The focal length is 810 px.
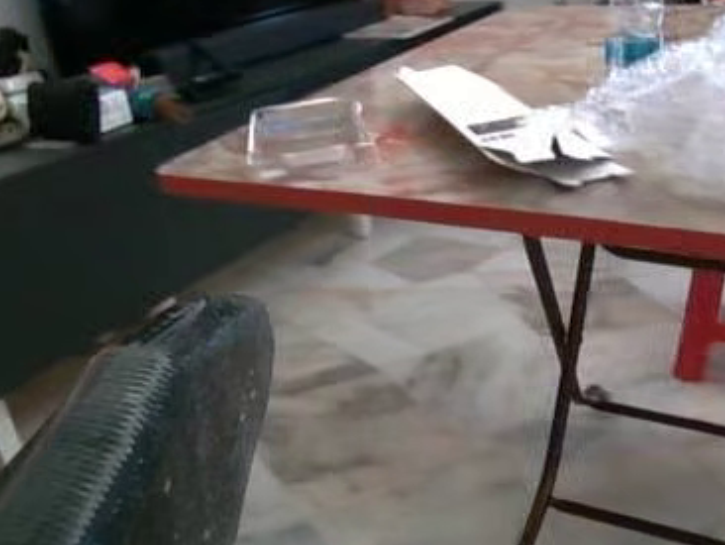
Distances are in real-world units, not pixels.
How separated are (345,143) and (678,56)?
0.317 meters

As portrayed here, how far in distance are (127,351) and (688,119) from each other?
50.0 cm

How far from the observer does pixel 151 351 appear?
0.079 metres

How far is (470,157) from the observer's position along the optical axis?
657mm

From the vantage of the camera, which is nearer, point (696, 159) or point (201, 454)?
point (201, 454)

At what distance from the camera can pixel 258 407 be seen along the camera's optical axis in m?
0.104

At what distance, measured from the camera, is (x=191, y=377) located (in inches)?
3.03

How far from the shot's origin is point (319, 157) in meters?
0.698

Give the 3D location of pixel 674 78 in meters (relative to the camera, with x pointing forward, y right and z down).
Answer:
(0.499, 0.202, -0.126)

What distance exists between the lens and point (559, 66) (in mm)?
925

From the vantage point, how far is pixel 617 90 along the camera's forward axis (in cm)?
53.8

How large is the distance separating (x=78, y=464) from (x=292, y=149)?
67.0 centimetres

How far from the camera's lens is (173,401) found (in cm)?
7.3

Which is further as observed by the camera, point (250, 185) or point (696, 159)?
point (250, 185)

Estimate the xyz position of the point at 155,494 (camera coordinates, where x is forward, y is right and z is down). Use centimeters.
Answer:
(6.8, -1.6, 1.8)

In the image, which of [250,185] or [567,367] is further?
[567,367]
